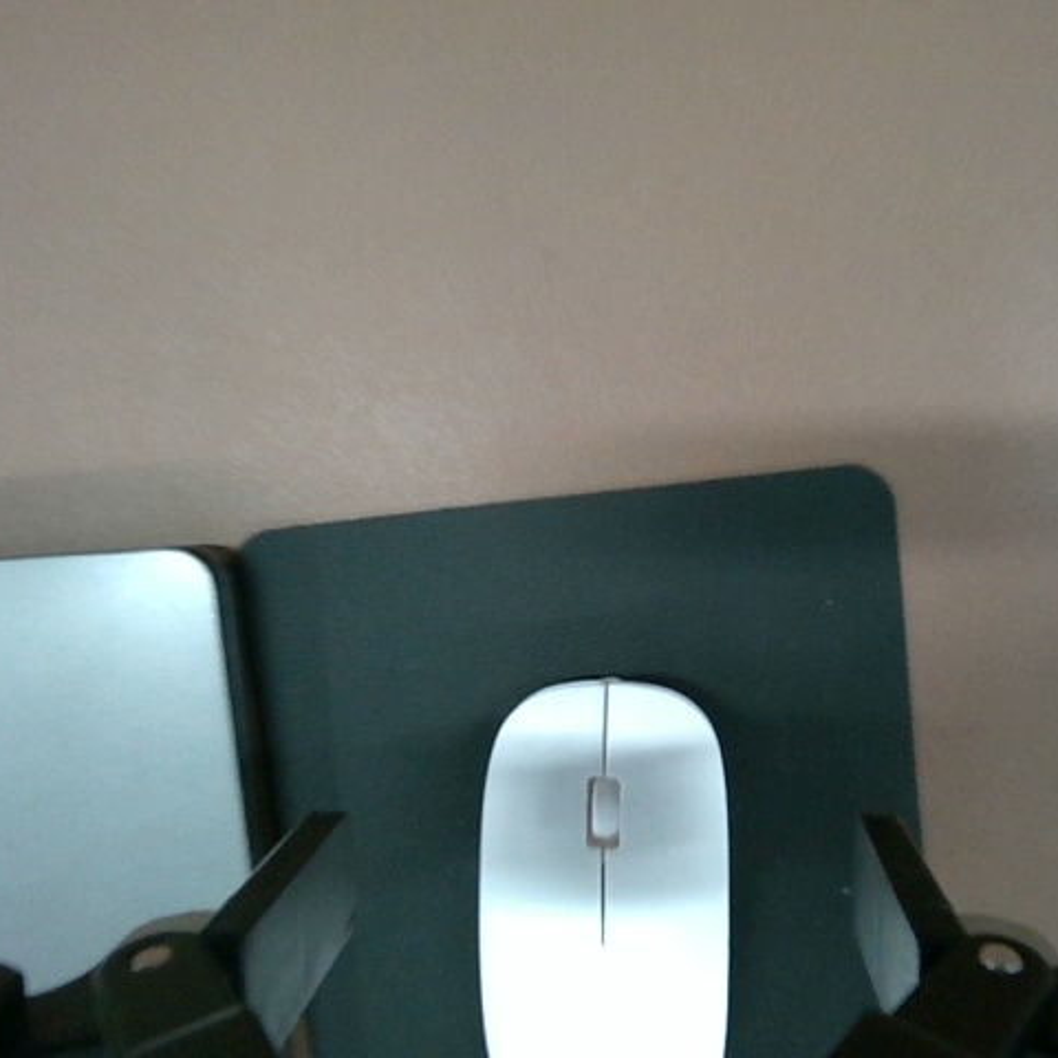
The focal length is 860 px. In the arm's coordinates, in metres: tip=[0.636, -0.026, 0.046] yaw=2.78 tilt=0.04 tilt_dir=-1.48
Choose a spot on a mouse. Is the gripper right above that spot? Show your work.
Mouse: at (602, 825)
Going straight down, the gripper lands at: (614, 801)
Offset right in the image ~ -0.003 m
Offset up in the image ~ -0.006 m
Image right, in the arm's axes = (cos(yaw), sin(yaw)) = (cos(2.78), sin(2.78)) = (-0.935, 0.354)
Image up, in the arm's axes = (-sin(yaw), cos(yaw)) = (-0.354, -0.935)
Move = offset right * image right + offset up * image up = -0.003 * (-0.935, 0.354) + (-0.006) * (-0.354, -0.935) = (0.005, 0.005) m
Goal = tip + move = (0.636, -0.026) + (0.005, 0.005) = (0.641, -0.021) m
Distance to move = sqrt(0.005**2 + 0.005**2) = 0.007 m
Lined up (within 0.02 m)? 0.007 < 0.02, so yes
